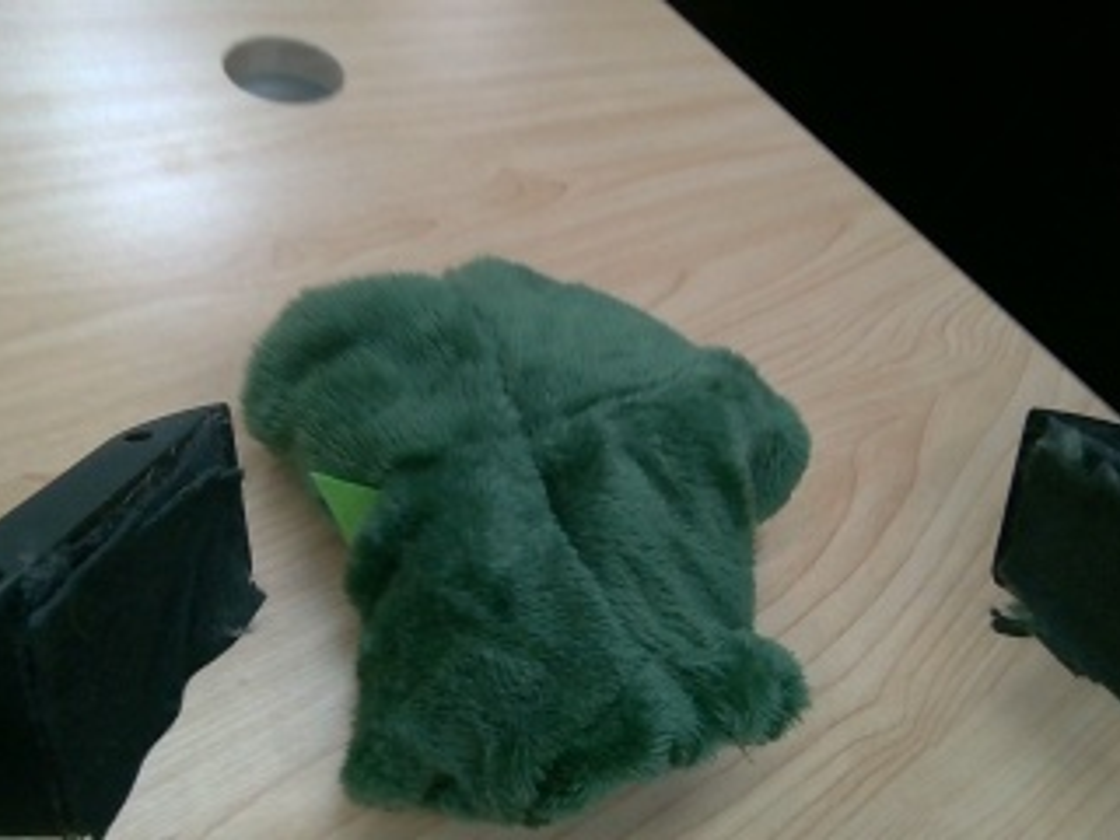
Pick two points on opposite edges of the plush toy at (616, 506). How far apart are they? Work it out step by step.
Actual span ≈ 12.5 cm
Opposite edges: (347, 579), (806, 455)
Span in the image = sqrt((806 - 347)^2 + (579 - 455)^2) = 475 px
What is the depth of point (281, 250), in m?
0.264
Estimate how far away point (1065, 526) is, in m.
0.079
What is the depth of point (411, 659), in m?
0.154
